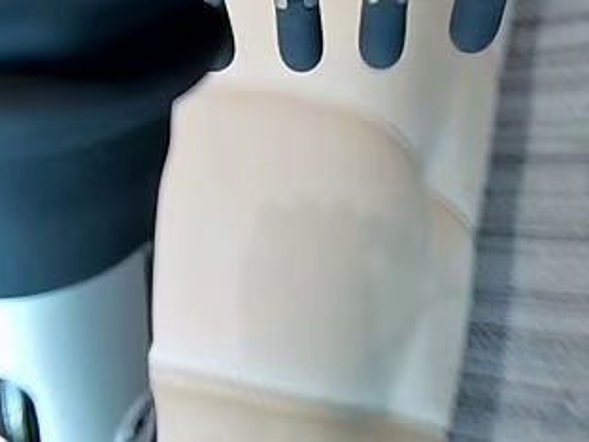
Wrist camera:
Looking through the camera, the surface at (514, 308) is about 67.6 cm away.
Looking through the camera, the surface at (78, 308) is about 5.7 cm away.
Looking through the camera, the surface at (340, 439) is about 35.8 cm away.
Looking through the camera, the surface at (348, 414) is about 36.4 cm away.
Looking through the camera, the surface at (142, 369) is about 7.1 cm away.
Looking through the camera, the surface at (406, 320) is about 42.7 cm away.
